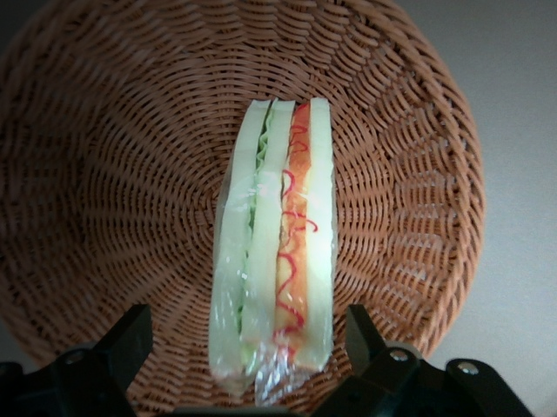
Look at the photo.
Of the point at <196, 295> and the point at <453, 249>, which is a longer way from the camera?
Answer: the point at <196, 295>
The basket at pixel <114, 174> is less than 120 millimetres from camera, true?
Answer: no
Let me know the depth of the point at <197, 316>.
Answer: approximately 255 millimetres
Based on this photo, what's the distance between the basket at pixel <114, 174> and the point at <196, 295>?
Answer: approximately 106 millimetres
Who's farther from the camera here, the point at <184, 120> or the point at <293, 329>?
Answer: the point at <184, 120>
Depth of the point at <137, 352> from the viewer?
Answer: approximately 142 millimetres
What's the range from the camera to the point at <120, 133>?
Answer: approximately 228 millimetres
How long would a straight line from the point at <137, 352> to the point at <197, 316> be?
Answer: approximately 115 millimetres
